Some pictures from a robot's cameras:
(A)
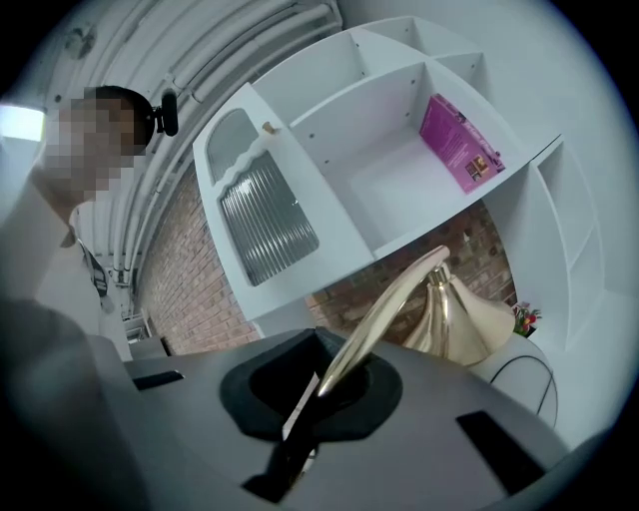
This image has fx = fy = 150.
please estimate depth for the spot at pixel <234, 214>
31.0 centimetres
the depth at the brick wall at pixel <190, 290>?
90.6 centimetres
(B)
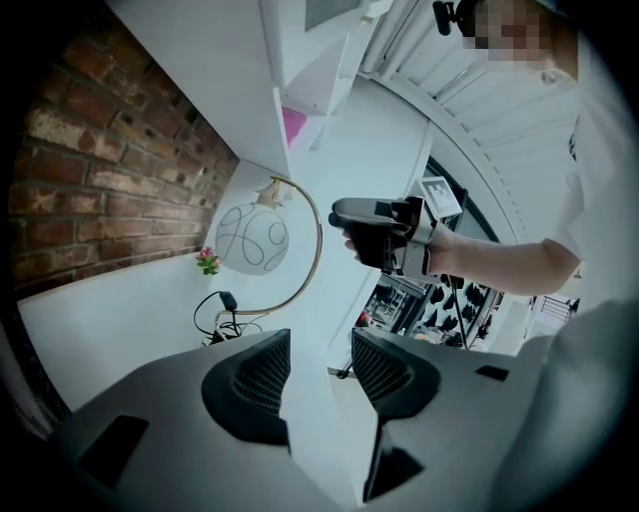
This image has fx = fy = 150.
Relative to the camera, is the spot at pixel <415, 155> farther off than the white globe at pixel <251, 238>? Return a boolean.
true
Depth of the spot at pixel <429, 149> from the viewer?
107.1 centimetres
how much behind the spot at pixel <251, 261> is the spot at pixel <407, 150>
81.8 centimetres
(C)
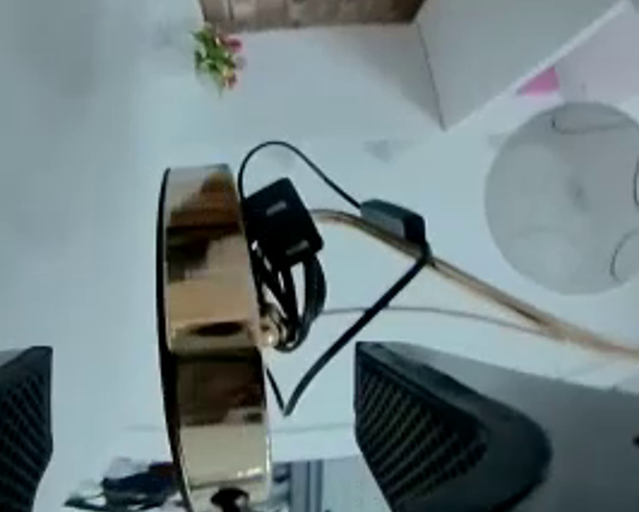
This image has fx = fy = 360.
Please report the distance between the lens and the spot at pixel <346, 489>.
145.1 centimetres
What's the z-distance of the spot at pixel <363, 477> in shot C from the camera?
146.3 centimetres
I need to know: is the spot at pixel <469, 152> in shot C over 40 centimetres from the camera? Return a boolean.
true
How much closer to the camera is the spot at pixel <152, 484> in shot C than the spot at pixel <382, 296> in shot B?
52.1 centimetres
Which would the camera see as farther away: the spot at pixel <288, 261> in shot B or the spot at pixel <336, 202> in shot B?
the spot at pixel <288, 261> in shot B
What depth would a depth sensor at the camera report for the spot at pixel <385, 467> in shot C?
9.2 centimetres
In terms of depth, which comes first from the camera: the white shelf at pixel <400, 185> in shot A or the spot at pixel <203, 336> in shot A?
the white shelf at pixel <400, 185> in shot A
